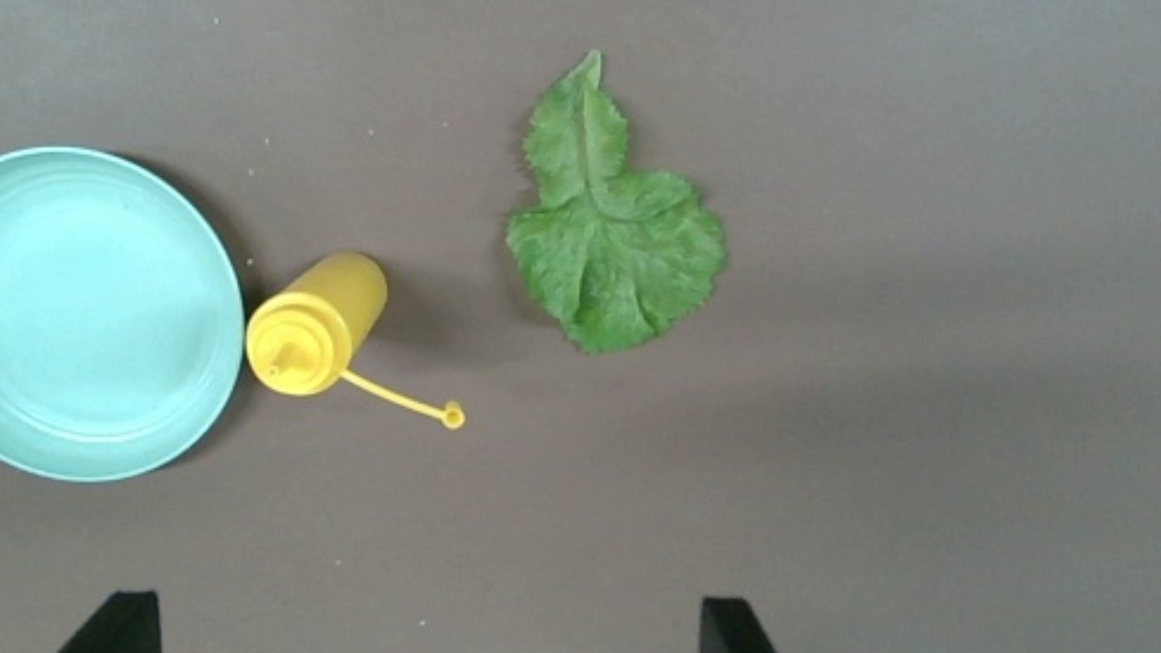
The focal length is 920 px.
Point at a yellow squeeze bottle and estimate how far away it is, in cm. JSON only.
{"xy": [307, 333], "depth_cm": 39.9}
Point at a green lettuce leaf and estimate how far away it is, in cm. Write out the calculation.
Location: (618, 250)
Edges: (530, 125), (671, 322)
Apparent size = sqrt((671 - 530)^2 + (322 - 125)^2) = 242 px
True size: about 14.3 cm
Depth = focal length * true size / apparent size = 920 * 14.3 / 242 = 54.4 cm
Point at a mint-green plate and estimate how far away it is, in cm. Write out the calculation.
Location: (70, 302)
Edges: (71, 148), (71, 478)
Apparent size = 478 - 148 = 330 px
True size: about 19.6 cm
Depth = focal length * true size / apparent size = 920 * 19.6 / 330 = 54.6 cm
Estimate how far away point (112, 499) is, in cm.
57.6
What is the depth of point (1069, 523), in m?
0.579
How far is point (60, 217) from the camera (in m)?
0.535
